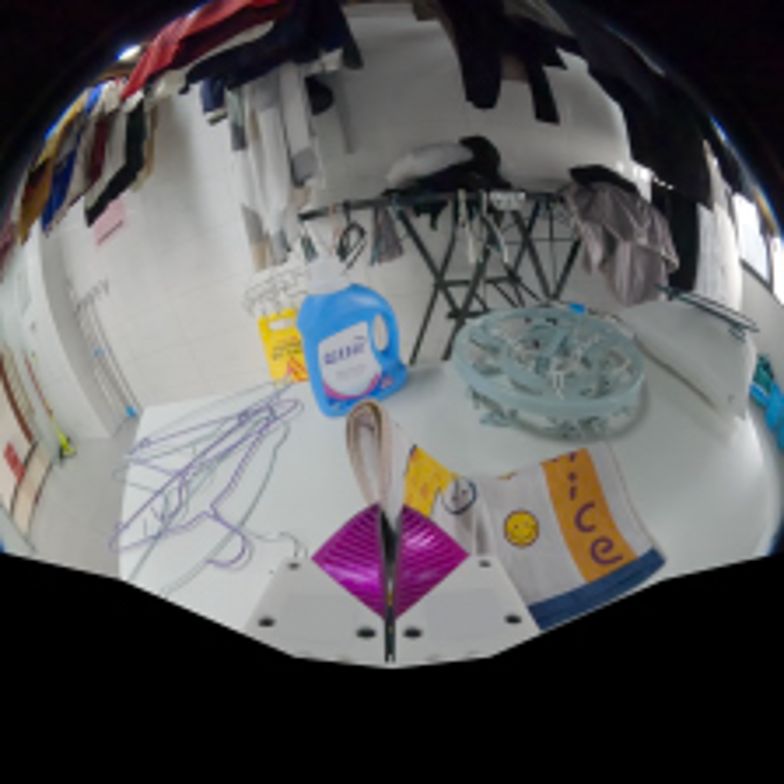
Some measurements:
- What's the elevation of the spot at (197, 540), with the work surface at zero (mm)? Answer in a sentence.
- It's 0 mm up.
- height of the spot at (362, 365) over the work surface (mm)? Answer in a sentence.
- It's 71 mm up.
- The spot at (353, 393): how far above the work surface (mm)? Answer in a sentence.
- It's 32 mm up.
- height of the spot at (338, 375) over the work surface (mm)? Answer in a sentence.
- It's 70 mm up.
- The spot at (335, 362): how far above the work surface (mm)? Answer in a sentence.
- It's 90 mm up.
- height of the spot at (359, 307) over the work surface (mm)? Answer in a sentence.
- Its height is 155 mm.
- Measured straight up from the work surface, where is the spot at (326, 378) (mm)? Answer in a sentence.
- Its height is 70 mm.
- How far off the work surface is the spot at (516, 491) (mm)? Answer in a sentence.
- Its height is 17 mm.
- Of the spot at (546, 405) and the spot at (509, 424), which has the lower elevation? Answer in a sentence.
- The spot at (509, 424) is lower.
